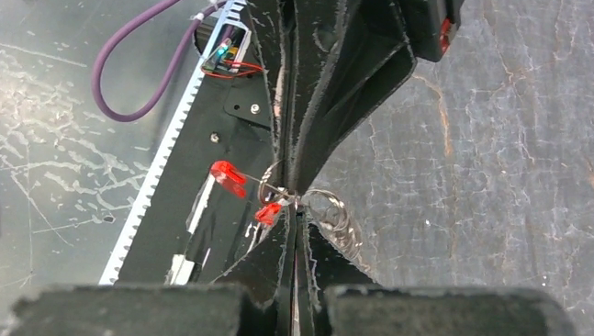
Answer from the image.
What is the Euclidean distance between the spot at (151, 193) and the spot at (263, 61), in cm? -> It's about 29.4 centimetres.
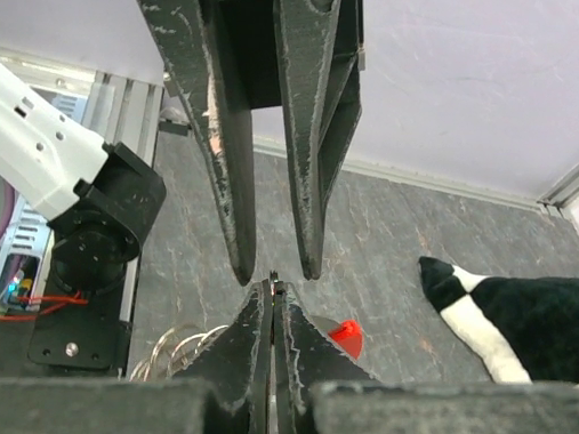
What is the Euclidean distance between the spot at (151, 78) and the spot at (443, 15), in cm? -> It's about 39.1 centimetres.
